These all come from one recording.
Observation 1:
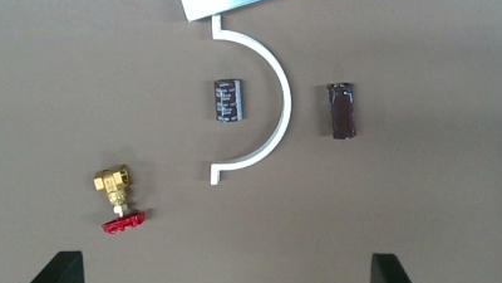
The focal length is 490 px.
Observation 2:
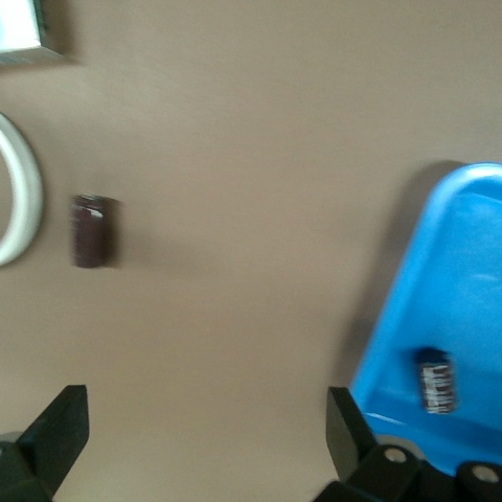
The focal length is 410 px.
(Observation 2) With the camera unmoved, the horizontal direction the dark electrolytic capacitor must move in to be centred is left.
